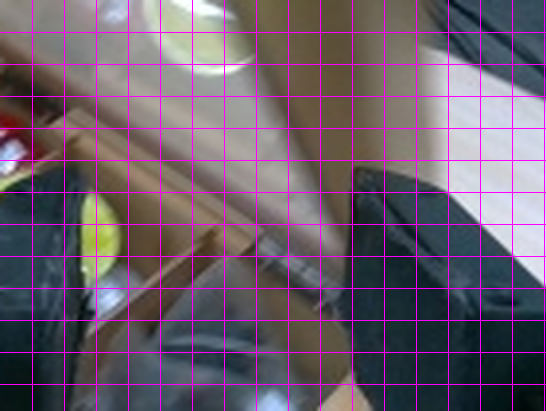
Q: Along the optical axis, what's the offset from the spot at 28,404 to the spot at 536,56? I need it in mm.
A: Around 1707 millimetres deeper.
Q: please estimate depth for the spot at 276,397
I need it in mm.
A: The spot at 276,397 sits about 274 millimetres away.
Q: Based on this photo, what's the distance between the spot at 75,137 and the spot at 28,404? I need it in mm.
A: ~260 millimetres
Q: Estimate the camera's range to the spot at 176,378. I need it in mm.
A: I'd estimate 254 millimetres.
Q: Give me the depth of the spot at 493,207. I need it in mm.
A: Looks like 452 millimetres.
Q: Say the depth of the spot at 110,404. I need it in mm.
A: Looks like 253 millimetres.
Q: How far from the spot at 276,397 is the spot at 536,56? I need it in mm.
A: ~1631 millimetres
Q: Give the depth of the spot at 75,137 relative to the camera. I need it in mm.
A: Somewhere near 320 millimetres.
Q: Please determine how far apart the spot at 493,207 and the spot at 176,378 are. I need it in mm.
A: 248 millimetres
